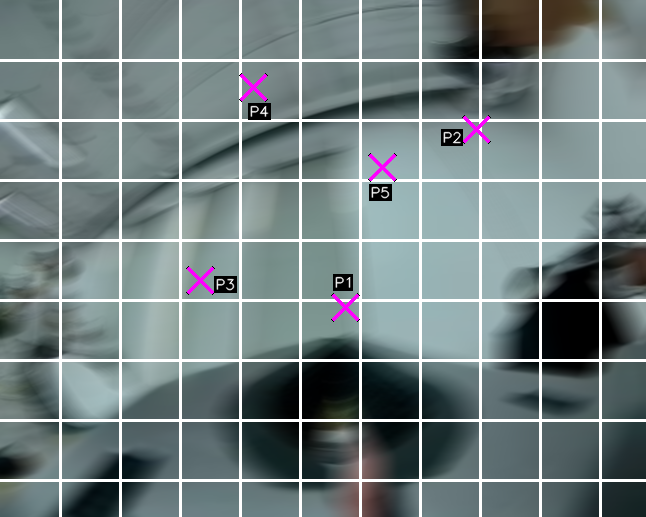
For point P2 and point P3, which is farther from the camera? point P3
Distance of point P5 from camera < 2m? yep
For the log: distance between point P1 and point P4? 1.831m
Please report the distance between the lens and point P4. 1.265m
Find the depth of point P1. 1.074m
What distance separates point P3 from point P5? 1.632m
